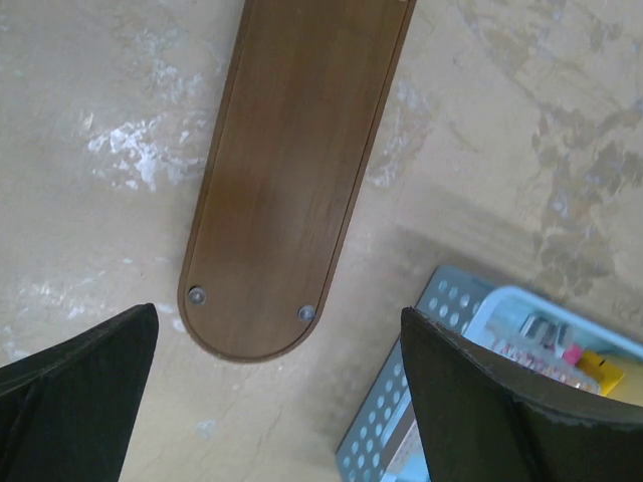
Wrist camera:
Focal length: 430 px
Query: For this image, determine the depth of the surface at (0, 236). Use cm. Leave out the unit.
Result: 26.7
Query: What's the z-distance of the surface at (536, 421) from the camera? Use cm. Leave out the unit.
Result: 6.7
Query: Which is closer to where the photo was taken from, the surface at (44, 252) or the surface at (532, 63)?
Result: surface at (44, 252)
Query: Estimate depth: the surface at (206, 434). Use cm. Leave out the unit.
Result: 33.7
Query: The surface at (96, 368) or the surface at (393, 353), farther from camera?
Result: surface at (393, 353)
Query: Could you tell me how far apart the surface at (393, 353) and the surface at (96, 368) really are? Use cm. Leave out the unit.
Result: 28.5
